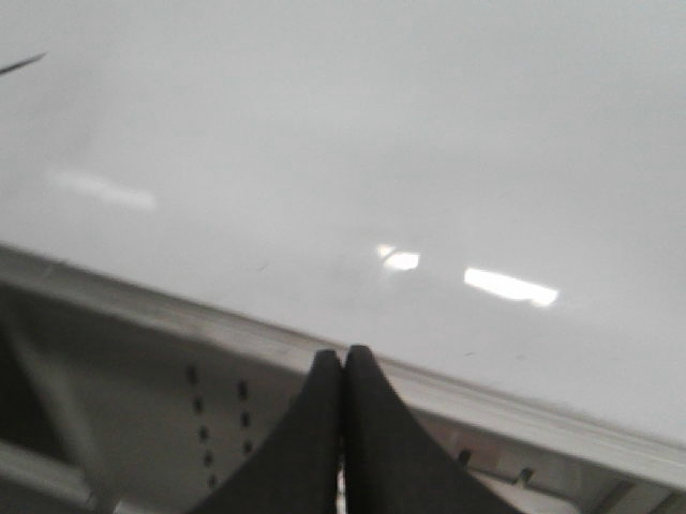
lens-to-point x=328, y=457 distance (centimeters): 7.3
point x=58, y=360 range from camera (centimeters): 41.0
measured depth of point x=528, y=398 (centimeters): 22.9
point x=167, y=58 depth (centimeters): 25.5
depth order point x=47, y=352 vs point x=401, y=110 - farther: point x=47, y=352
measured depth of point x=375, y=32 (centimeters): 23.6
